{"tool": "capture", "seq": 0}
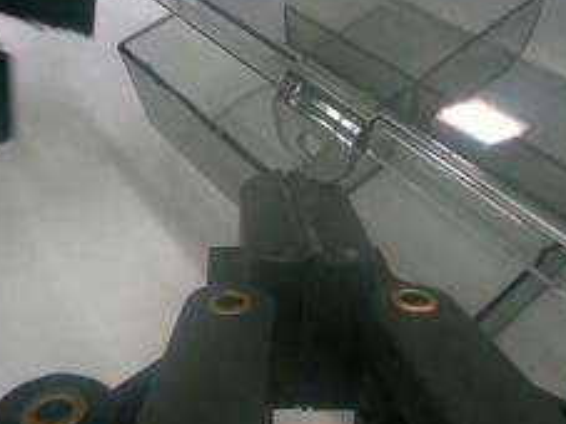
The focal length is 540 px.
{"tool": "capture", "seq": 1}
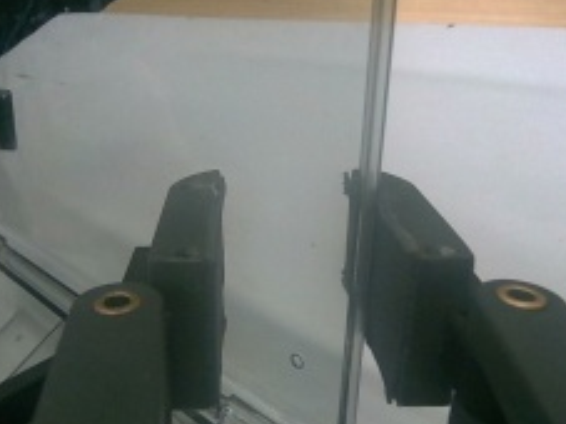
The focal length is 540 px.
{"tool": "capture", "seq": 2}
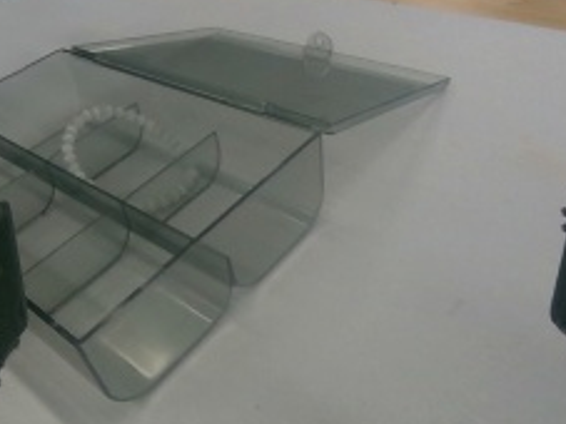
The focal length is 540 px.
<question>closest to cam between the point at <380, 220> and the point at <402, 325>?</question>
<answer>the point at <402, 325></answer>
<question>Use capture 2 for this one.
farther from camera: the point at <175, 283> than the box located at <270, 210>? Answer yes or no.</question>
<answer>no</answer>
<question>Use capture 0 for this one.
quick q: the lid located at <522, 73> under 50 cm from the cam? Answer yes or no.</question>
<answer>yes</answer>
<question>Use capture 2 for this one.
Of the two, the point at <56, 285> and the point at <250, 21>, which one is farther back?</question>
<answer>the point at <250, 21></answer>
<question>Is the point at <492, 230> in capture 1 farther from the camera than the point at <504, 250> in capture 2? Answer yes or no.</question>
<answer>no</answer>
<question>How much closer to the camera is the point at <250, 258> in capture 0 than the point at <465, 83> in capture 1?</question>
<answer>16.1 cm</answer>
